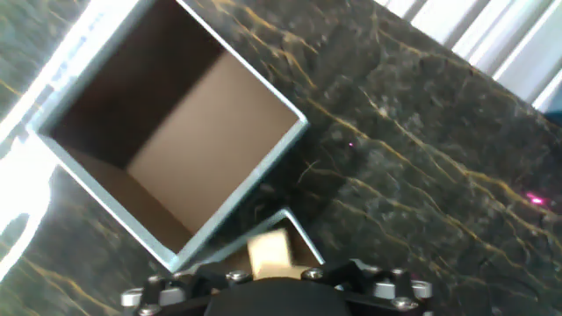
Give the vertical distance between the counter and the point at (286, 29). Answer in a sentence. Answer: Its height is 0.0 in.
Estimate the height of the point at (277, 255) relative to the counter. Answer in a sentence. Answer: It's 1.2 in up.
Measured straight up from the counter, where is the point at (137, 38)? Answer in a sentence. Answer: It's 1.5 in up.
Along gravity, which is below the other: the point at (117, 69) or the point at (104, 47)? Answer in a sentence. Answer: It's the point at (117, 69).
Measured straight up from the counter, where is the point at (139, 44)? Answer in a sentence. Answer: It's 1.2 in up.
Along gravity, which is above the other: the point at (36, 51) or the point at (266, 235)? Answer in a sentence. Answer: The point at (266, 235) is higher.
